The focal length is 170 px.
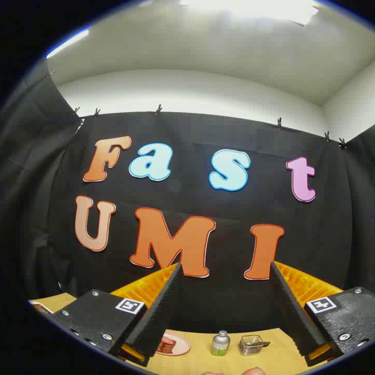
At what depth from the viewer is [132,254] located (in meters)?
0.692

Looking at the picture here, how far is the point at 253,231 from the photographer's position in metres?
0.676

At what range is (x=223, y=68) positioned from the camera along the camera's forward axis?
1770 millimetres

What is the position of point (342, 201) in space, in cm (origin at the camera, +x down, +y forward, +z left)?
(8.4, 68.1, -87.7)

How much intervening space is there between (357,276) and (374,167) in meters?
0.778

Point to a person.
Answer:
[252, 370]

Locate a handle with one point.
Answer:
(265,343)

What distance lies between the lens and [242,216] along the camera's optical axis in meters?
0.711

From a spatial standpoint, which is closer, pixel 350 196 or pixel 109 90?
pixel 350 196

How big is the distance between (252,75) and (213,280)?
8.576 feet

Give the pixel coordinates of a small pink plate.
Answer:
[174,345]

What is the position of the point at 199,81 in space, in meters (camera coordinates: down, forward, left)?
(-1.592, 1.841, -0.054)

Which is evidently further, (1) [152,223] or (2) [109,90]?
(2) [109,90]

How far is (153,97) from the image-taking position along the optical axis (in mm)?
1724

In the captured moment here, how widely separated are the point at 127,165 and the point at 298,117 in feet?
6.653

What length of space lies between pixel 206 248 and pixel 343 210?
2.648 ft

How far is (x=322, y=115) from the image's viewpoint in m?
1.696

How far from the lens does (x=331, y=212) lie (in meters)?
0.666

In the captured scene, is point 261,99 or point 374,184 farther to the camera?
point 261,99

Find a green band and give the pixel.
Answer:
[219,351]

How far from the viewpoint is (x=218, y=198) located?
0.756 meters
